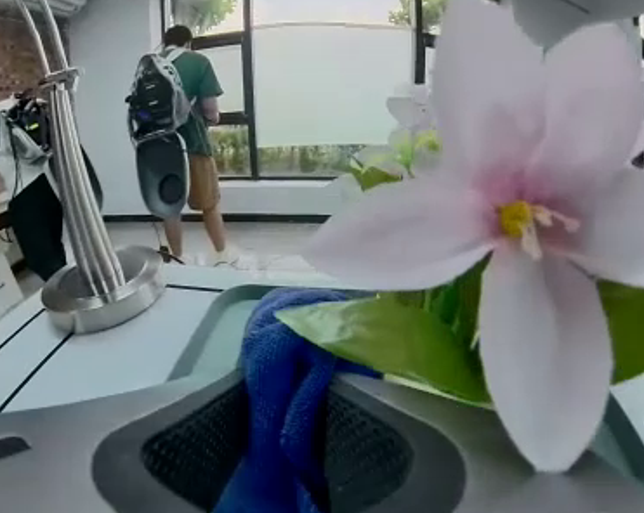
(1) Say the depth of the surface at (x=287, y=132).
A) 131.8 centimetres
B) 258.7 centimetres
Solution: B
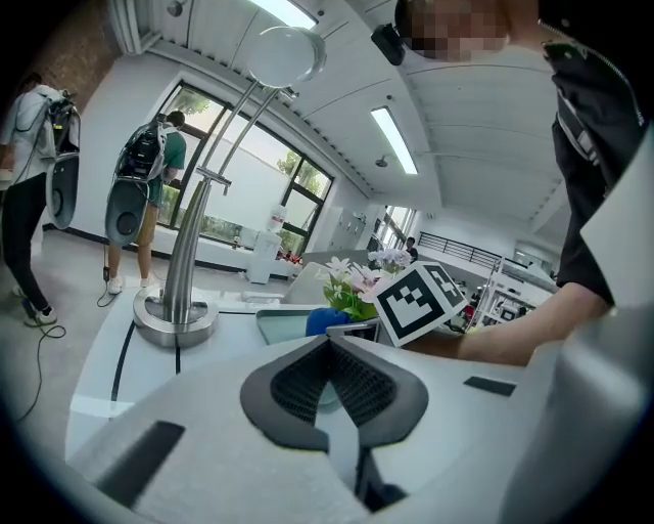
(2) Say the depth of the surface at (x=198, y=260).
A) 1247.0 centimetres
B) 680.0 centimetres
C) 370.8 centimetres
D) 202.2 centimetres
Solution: D
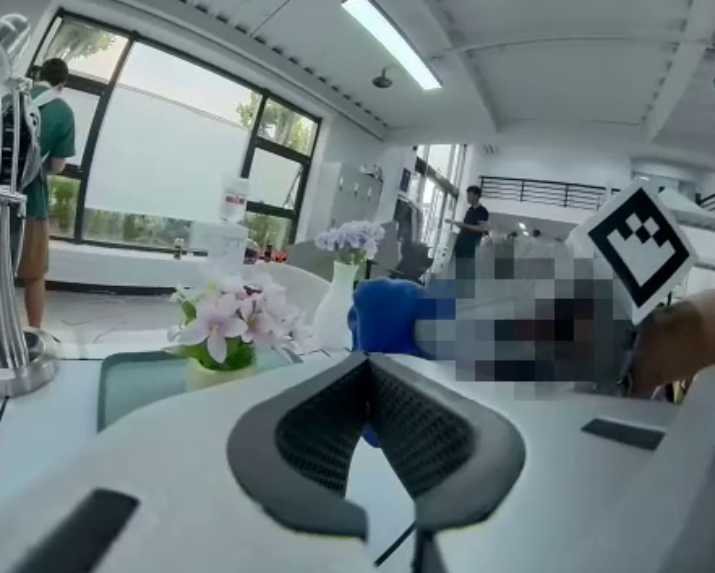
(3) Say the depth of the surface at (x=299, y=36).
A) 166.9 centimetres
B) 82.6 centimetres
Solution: A
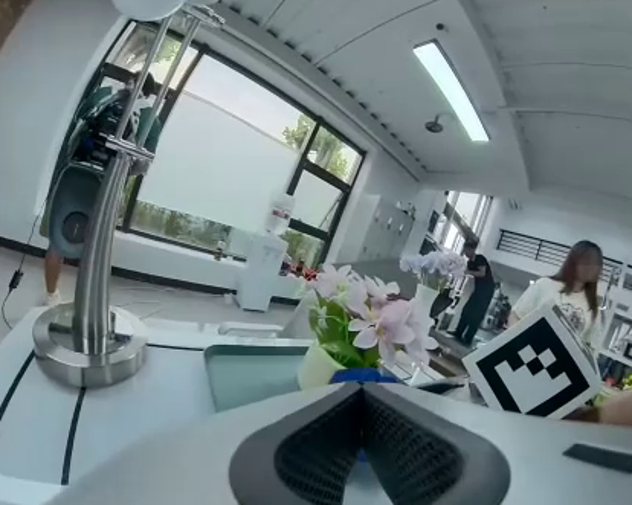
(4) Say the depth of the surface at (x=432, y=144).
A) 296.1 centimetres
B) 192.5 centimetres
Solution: A
